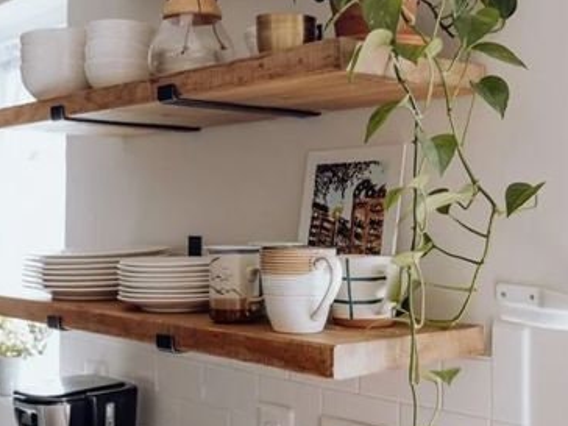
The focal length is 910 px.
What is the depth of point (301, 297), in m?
1.035
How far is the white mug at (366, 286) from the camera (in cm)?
107.3
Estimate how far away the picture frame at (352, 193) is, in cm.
127.6
